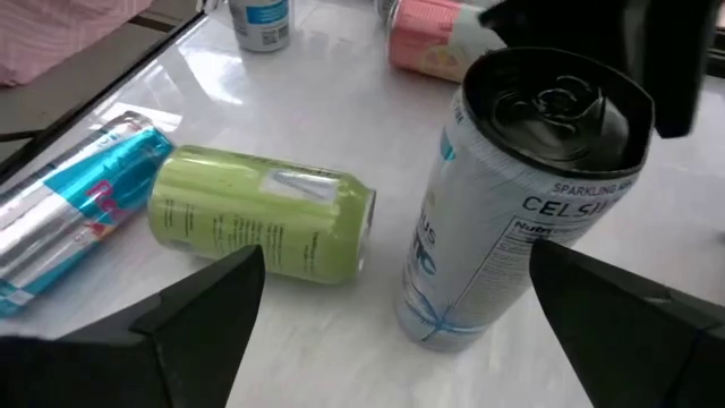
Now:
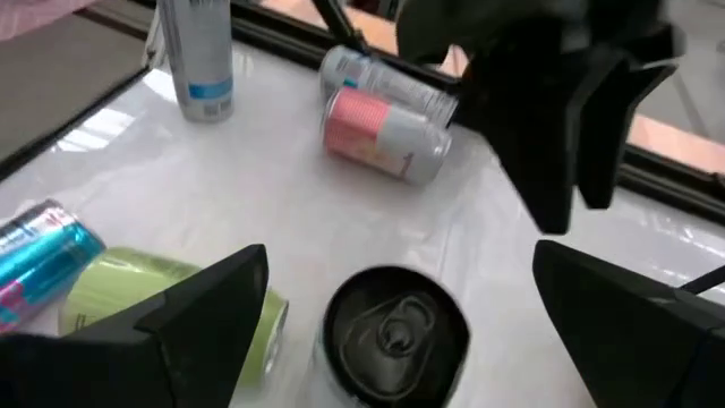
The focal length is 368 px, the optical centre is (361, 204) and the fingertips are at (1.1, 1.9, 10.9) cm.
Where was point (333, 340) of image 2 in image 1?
[480, 109]
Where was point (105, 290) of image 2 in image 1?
[188, 181]
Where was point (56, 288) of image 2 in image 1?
[142, 195]
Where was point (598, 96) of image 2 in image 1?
out of view
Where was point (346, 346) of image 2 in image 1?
[499, 117]
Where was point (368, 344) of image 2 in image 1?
[522, 114]
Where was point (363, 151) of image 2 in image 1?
[433, 56]
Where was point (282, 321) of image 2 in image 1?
[371, 215]
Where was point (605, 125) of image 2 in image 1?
out of view
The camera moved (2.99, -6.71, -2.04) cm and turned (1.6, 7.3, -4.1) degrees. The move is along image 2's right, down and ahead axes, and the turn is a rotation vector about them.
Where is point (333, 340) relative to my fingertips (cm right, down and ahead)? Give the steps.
Same point in image 1: (480, 109)
Lens distortion: small
With the camera's turn undone = (480, 109) rotated by (-1.6, -7.3, 4.1) degrees = (435, 130)
Shift in y = 130 - 340 = -210 px
Pixels from centre = 130 - 204 = -74 px
Depth = (focal length * move down - pixels from centre * move ahead) / shift = (368 * (-6.71) - (-74) * (-2.04)) / (-210) = (-2469.28 - 150.96) / (-210) = -2620.24 / (-210) = 12.5 cm
Right of the camera = (x - centre x) * depth / focal length = (333 - 361) * 12.5 / 368 = -1.0 cm
Down from the camera = (y - centre y) * depth / focal length = (340 - 204) * 12.5 / 368 = 4.6 cm
Offset = (right, down, depth) - fingertips = (-1.0, 4.6, 12.5) - (1.1, 1.9, 10.9) = (-2.1, 2.7, 1.6) cm
Would closing now pinch that exact spot? no
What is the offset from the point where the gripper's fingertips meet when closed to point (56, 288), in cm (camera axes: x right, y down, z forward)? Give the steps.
Same point in image 1: (142, 195)
Lens distortion: small
With the camera's turn undone = (142, 195) rotated by (-1.6, -7.3, 4.1) degrees = (74, 186)
Shift in y = 186 - 288 = -102 px
Pixels from centre = 186 - 204 = -18 px
Depth = (focal length * move down - pixels from centre * move ahead) / shift = (368 * (-6.71) - (-18) * (-2.04)) / (-102) = (-2469.28 - 36.72) / (-102) = -2506 / (-102) = 24.6 cm
Right of the camera: about -20.7 cm
Down from the camera: about 5.7 cm
Offset = (right, down, depth) - fingertips = (-20.7, 5.7, 24.6) - (1.1, 1.9, 10.9) = (-21.8, 3.8, 13.7) cm
Would closing now pinch that exact spot? no
